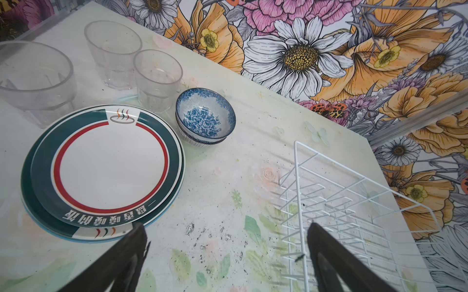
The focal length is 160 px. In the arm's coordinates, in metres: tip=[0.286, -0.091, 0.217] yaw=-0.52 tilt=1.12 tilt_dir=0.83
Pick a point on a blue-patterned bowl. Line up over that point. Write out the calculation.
Blue-patterned bowl: at (205, 114)
Where the gripper would land: (169, 253)
Error right in the image: about 0.026 m
Error up in the image: about 0.241 m
Image right, in the arm's axes = (cos(yaw), sin(yaw)) = (cos(-0.52), sin(-0.52)) = (0.868, -0.497)
Image up, in the arm's axes = (-sin(yaw), cos(yaw)) = (0.497, 0.868)
Move = error right * image right + error up * image up = 0.026 * (0.868, -0.497) + 0.241 * (0.497, 0.868) = (0.142, 0.196) m
Target = tip + move = (0.286, -0.091) + (0.142, 0.196) = (0.428, 0.105) m
Distance to move = sqrt(0.142^2 + 0.196^2) = 0.242 m
Already lined up (within 0.02 m)? 0.242 >= 0.02, so no
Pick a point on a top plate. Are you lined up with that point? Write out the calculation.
Top plate: at (106, 165)
Where the gripper would land: (169, 253)
Error right in the image: about -0.115 m
Error up in the image: about 0.102 m
Image right, in the arm's axes = (cos(yaw), sin(yaw)) = (cos(-0.52), sin(-0.52)) = (0.868, -0.497)
Image up, in the arm's axes = (-sin(yaw), cos(yaw)) = (0.497, 0.868)
Move = error right * image right + error up * image up = -0.115 * (0.868, -0.497) + 0.102 * (0.497, 0.868) = (-0.049, 0.146) m
Target = tip + move = (0.286, -0.091) + (-0.049, 0.146) = (0.237, 0.055) m
Distance to move = sqrt((-0.049)^2 + 0.146^2) = 0.154 m
Lined up (within 0.02 m)? 0.154 >= 0.02, so no
